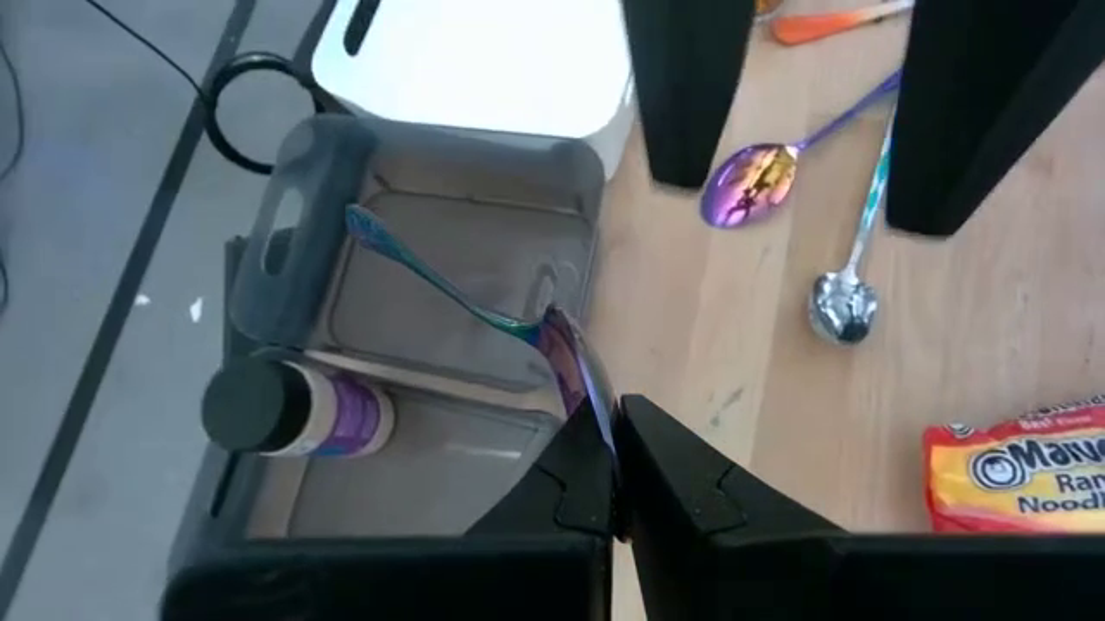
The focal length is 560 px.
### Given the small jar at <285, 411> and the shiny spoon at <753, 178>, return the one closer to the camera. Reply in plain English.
Looks like the small jar.

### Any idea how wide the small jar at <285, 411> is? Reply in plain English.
About 0.046 metres across.

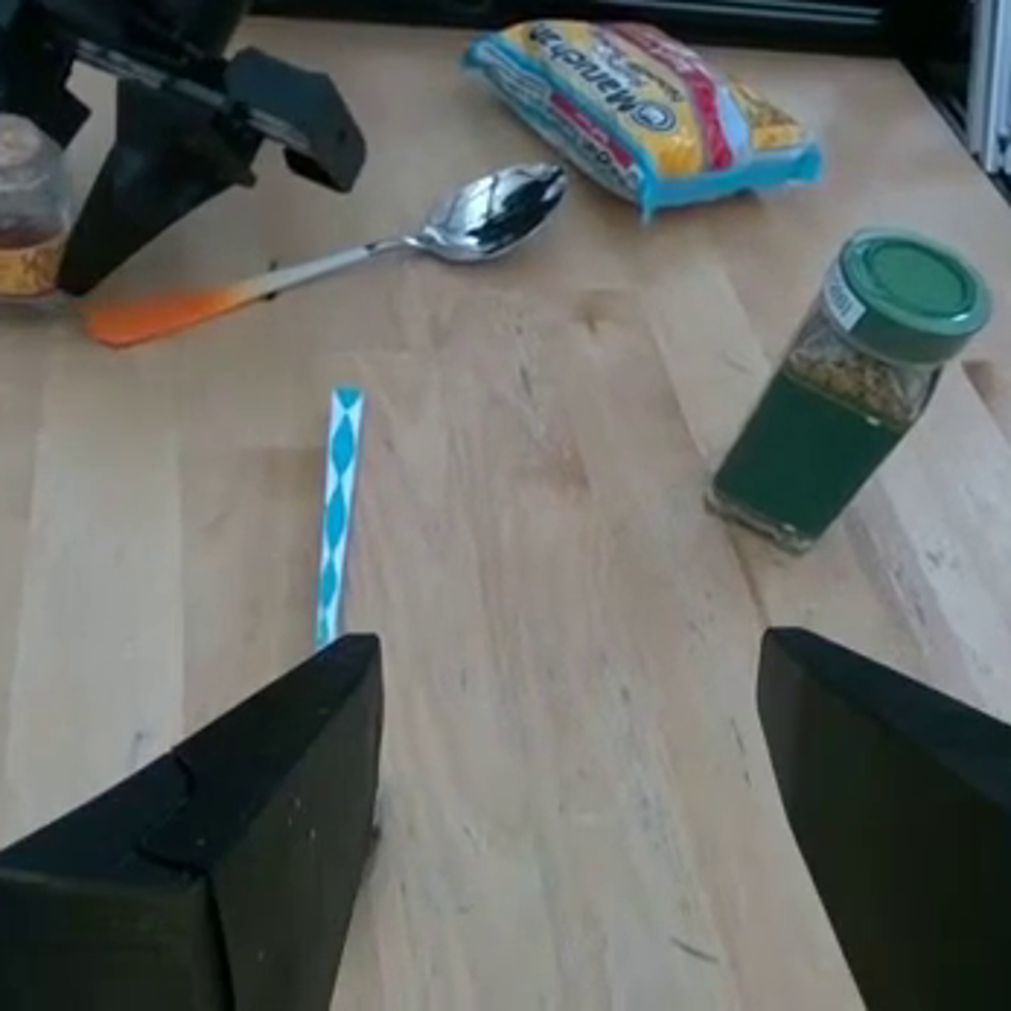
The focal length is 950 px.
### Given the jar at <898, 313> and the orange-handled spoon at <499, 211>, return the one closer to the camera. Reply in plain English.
Looks like the jar.

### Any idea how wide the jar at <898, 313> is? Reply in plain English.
About 0.041 metres across.

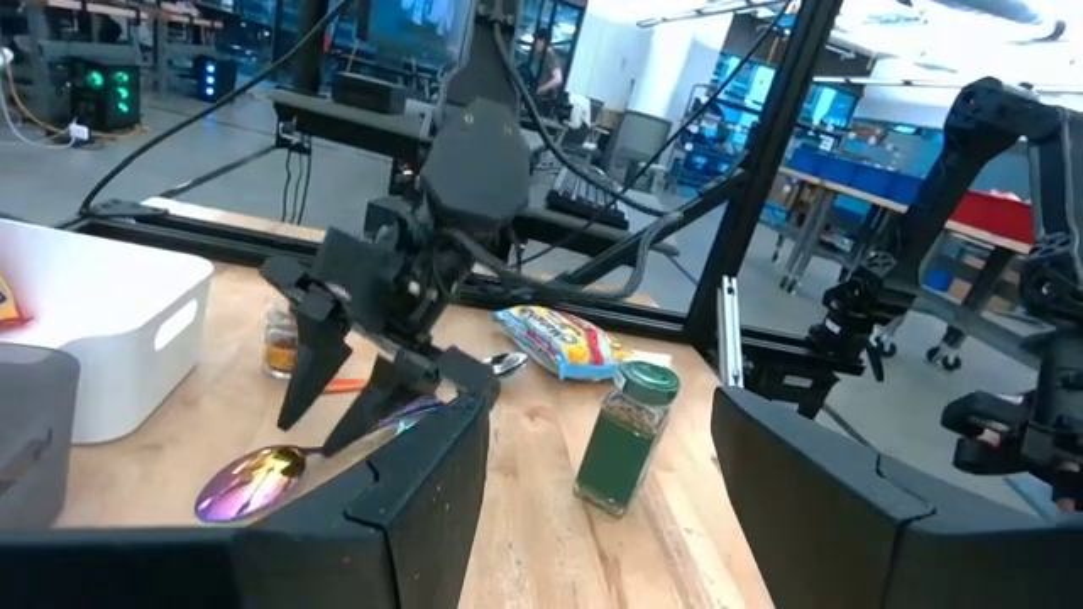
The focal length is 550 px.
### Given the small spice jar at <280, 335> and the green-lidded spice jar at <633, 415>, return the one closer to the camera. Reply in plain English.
Looks like the green-lidded spice jar.

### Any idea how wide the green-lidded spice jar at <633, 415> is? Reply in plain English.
About 0.042 metres across.

